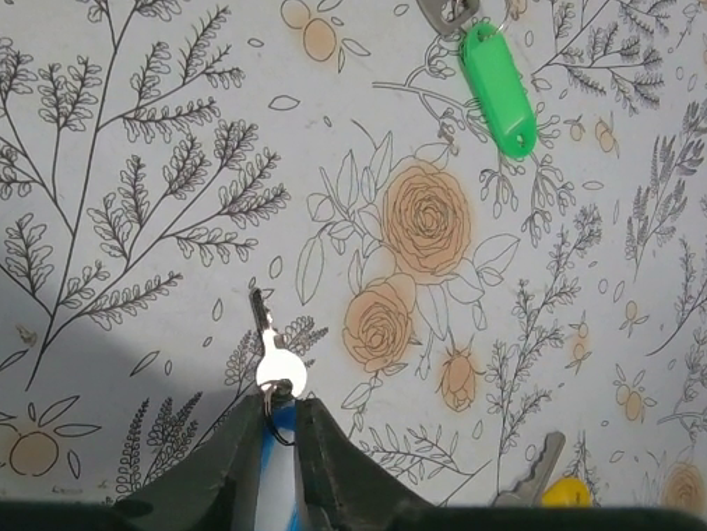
At full length, the green key near [488, 62] measures close to 5cm.
The photo places the green key near [488, 62] at a depth of 19cm.
